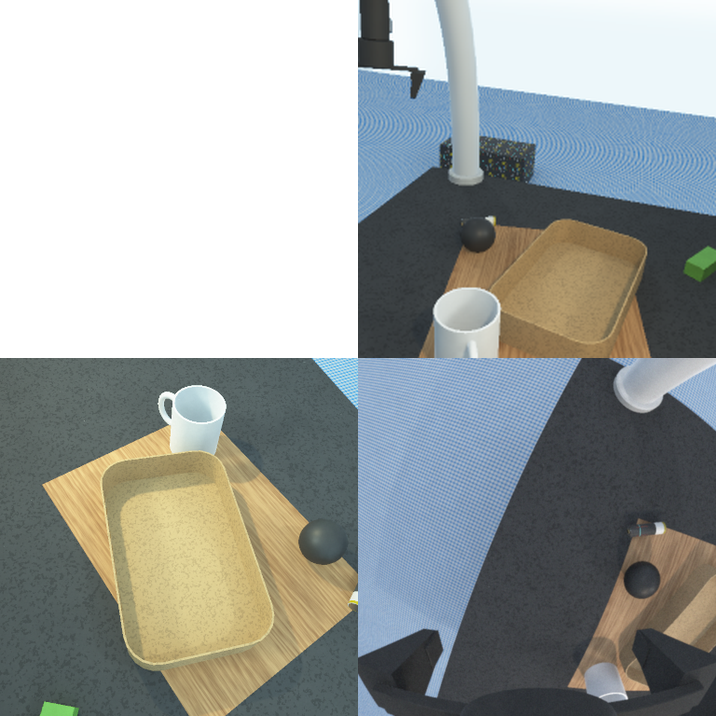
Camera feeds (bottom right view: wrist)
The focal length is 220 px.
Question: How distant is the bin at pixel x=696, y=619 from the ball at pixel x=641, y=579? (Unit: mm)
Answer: 253mm.

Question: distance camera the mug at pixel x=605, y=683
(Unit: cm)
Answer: 38.2cm.

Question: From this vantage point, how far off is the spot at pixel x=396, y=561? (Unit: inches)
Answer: 45.0in.

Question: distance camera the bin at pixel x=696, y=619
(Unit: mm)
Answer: 408mm.

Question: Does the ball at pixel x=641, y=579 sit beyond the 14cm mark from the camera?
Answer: Yes.

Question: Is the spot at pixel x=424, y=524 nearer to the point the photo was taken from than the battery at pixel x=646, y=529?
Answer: No.

